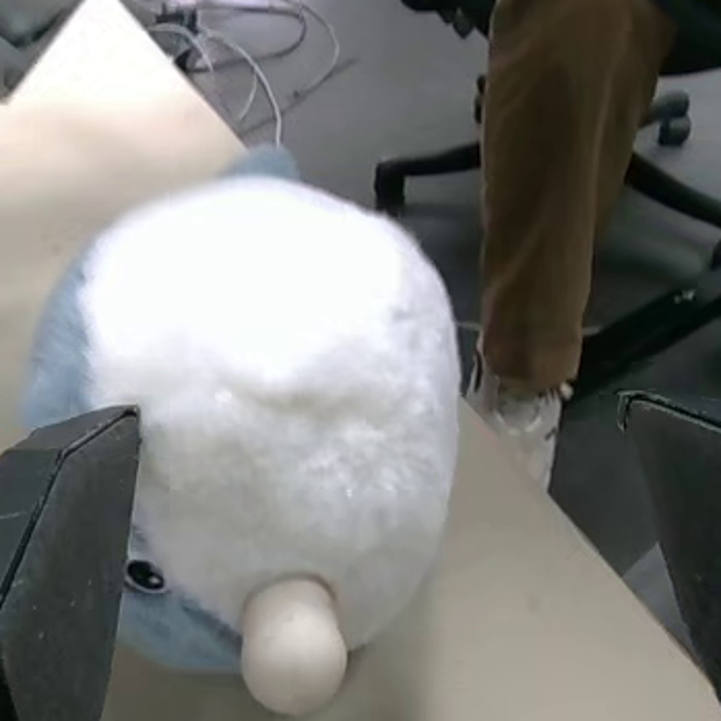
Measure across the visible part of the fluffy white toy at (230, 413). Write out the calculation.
Real size ~ 7.3 cm
Endpoints: (52, 297), (438, 549)
Size in pixels = sqrt((438 - 52)**2 + (549 - 297)**2) = 461 px
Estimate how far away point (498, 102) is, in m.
0.838
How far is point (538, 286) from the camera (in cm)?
92.4
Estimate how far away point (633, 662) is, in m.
0.158
